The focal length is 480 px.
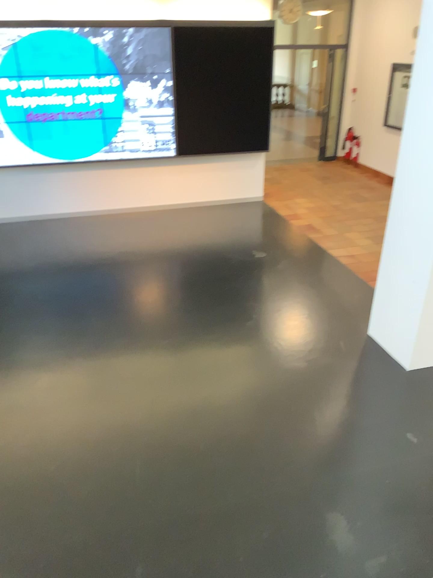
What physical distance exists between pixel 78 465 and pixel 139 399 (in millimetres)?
712

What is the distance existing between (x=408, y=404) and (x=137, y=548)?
2.22m

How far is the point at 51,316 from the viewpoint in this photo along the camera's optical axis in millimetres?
4797

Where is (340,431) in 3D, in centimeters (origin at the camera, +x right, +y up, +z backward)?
(88, -105, -339)

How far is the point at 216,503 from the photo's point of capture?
286 centimetres

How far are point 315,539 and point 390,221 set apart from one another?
8.33 feet

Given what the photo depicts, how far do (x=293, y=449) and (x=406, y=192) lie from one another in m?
2.18

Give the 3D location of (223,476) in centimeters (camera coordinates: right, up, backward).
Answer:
(5, -122, -304)

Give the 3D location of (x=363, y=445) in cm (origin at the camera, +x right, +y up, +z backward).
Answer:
(101, -111, -328)

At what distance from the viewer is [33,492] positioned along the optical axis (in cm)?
292

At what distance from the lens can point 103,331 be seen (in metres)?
4.56

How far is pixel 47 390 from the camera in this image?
3.78 meters

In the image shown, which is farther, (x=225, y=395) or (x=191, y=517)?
(x=225, y=395)

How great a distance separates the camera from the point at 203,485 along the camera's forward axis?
2.98m

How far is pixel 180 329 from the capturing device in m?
4.61

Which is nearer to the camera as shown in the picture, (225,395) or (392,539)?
(392,539)

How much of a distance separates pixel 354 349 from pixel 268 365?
81 cm

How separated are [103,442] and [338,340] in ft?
7.43

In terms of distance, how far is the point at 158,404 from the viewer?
3652mm

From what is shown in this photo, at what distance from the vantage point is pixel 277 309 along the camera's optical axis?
4914 millimetres
